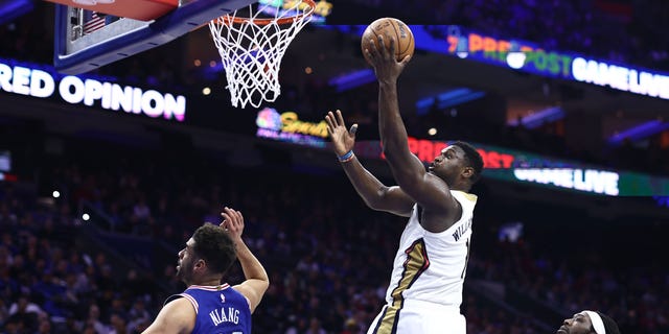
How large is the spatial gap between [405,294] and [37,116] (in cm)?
1569

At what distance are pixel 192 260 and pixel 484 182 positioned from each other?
19.1 m

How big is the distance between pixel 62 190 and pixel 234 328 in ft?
45.2

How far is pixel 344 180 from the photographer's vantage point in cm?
2314

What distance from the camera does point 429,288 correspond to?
13.7 feet

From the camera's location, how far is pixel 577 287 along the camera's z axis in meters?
22.3

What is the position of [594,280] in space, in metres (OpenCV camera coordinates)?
(6.32, 2.76, 23.20)

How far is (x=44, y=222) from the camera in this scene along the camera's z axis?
47.6ft

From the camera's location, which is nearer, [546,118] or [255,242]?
[255,242]

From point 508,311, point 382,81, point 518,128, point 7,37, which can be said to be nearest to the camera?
point 382,81

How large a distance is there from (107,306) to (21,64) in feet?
14.5

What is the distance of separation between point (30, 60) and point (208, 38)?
22.1 ft

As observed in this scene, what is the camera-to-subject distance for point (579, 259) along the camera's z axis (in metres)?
25.3

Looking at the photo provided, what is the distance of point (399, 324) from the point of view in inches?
164

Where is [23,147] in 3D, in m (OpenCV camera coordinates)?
(-6.14, -0.38, 18.83)

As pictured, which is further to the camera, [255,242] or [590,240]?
[590,240]

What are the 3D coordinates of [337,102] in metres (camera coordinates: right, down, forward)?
(0.06, -1.41, 20.94)

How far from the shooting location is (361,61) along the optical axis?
22.1 metres

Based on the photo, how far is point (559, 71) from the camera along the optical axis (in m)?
21.4

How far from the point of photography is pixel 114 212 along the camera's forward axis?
54.1 feet

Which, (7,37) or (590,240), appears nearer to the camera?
(7,37)

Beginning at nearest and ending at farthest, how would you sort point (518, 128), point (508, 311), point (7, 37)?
point (7, 37) < point (508, 311) < point (518, 128)

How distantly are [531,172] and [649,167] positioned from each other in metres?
3.35
